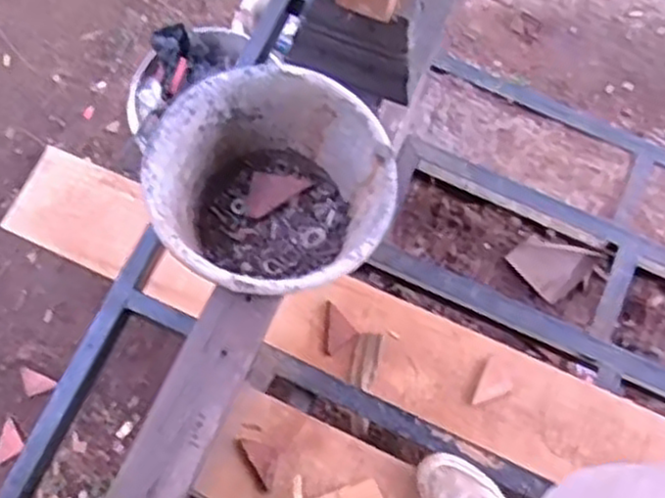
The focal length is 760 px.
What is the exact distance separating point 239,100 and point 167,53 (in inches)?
19.80

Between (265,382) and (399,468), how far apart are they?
250 millimetres

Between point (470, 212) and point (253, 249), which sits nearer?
point (253, 249)

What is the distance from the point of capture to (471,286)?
1.445 metres

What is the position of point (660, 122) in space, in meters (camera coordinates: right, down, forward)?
(0.783, -0.303, 1.885)

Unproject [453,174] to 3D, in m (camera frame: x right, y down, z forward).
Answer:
(0.259, -0.160, 1.654)

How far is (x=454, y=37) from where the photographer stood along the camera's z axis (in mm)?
1828

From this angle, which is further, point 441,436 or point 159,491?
point 441,436

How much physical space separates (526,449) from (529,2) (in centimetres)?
111.3

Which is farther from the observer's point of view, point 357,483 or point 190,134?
point 357,483

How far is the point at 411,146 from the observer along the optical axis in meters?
1.633

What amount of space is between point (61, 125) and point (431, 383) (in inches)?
39.50

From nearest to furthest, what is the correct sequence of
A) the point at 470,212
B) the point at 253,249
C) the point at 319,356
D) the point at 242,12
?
1. the point at 253,249
2. the point at 319,356
3. the point at 242,12
4. the point at 470,212

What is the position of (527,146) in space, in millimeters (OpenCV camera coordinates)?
(449, -238, 1797)

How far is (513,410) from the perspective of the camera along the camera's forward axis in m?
1.372

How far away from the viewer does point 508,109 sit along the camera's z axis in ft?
5.954

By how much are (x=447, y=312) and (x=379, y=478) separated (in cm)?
49.2

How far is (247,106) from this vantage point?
93.3 cm

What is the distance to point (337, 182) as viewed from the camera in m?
1.023

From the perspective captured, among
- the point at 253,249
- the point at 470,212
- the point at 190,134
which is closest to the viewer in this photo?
the point at 190,134

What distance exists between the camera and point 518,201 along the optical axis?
165.0 centimetres

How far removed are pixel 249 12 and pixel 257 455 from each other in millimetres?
914

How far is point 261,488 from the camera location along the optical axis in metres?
1.175
